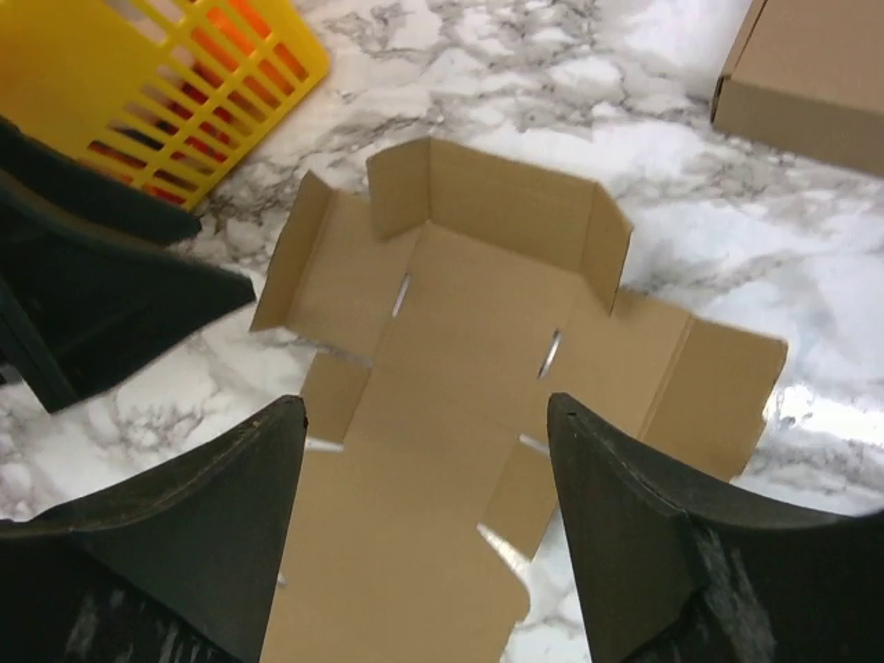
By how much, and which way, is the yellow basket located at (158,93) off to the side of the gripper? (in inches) That's 6.5in to the left.
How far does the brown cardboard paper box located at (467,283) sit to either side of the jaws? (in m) 0.021m to the right or so.
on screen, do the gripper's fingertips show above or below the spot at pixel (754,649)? The gripper's fingertips appear above the spot at pixel (754,649) in the image.
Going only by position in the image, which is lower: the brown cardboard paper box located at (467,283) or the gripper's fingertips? In the image, the gripper's fingertips appear lower than the brown cardboard paper box located at (467,283).
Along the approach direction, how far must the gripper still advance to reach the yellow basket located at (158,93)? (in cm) That'd be 24.1cm.
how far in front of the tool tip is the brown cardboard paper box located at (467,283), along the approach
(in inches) 6.5in or so.
